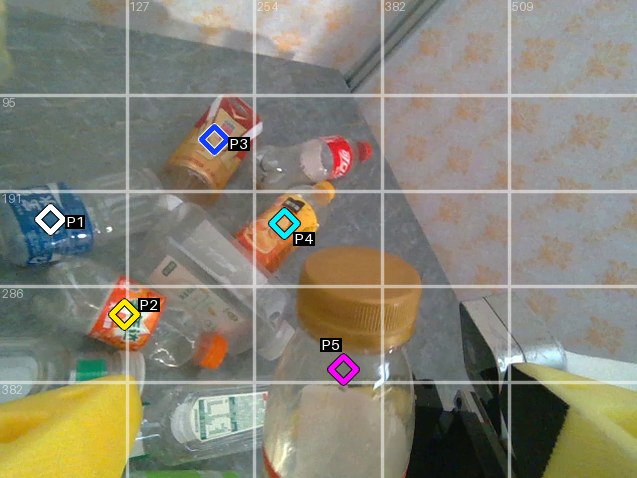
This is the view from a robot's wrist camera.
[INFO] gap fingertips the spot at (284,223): 0.353 m
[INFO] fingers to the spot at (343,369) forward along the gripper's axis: 0.025 m
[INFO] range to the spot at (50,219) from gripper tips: 0.292 m
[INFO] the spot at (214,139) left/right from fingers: left by 0.115 m
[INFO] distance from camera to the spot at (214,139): 0.426 m
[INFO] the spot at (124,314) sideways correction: left by 0.152 m
